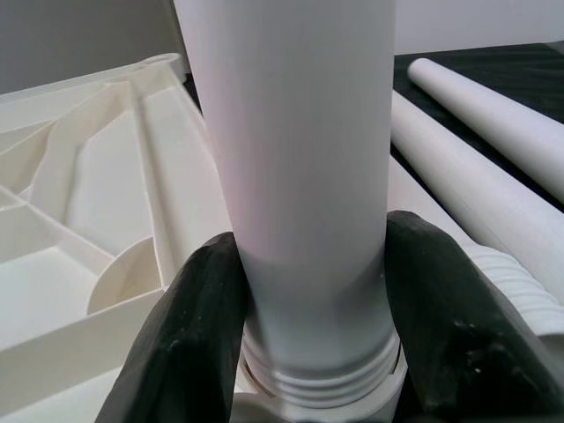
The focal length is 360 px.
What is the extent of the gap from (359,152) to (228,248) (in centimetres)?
3.5

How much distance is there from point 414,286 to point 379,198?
0.02m

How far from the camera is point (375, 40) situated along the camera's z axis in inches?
2.35

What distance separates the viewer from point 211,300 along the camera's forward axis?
6.5 centimetres

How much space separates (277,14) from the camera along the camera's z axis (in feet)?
0.18

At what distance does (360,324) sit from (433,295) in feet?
0.08

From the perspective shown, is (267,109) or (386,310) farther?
(386,310)

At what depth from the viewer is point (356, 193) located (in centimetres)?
6.9

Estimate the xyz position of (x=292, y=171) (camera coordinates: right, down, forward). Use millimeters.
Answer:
(2, -7, 65)

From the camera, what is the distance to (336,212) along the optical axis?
0.07m

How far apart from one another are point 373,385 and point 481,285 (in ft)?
0.14

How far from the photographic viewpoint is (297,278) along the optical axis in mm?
75

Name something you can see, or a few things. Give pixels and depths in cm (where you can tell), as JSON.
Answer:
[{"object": "thick white table leg", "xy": [296, 176], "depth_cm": 6.6}, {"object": "ribbed white tabletop underside", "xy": [78, 203]}]

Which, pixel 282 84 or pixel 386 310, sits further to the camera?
pixel 386 310

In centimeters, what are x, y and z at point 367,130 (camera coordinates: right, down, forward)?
(1.6, -1.4, 6.5)

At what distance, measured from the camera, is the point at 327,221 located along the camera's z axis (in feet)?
0.23

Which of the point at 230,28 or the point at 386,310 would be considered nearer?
the point at 230,28

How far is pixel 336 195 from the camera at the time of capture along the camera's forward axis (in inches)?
2.67
